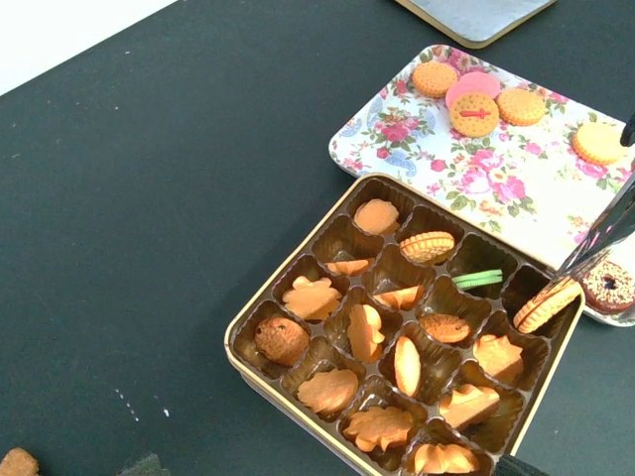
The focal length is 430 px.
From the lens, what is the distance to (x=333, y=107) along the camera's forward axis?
45.5cm

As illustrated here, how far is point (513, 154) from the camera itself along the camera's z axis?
415 millimetres

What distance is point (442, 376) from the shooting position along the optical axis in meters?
0.277

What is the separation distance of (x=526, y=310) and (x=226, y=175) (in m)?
0.281

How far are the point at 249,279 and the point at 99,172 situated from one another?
7.55 inches

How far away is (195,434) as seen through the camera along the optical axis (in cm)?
29.5

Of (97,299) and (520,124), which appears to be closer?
(97,299)

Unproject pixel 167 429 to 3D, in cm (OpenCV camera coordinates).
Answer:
(-10.4, 13.3, 29.7)

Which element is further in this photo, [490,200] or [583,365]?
[490,200]

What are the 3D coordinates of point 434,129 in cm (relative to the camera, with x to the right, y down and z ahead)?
(11.8, -11.0, 43.4)

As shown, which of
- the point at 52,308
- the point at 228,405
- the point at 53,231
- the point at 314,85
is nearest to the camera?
the point at 228,405

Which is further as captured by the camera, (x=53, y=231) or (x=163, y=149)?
(x=163, y=149)

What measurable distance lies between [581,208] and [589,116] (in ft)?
0.377

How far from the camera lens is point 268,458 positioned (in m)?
0.287

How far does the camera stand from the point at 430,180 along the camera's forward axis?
1.315ft

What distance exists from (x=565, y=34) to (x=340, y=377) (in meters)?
0.500

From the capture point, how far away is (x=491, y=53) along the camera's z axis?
497mm

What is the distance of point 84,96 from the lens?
1.551 feet

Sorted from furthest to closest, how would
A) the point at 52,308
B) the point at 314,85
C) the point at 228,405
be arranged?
the point at 314,85 → the point at 52,308 → the point at 228,405

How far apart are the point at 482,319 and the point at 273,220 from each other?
0.192m

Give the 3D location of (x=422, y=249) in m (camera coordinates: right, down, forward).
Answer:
(0.076, 0.008, 0.311)

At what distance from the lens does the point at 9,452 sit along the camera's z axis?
0.934 feet

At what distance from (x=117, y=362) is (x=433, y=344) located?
0.230 metres
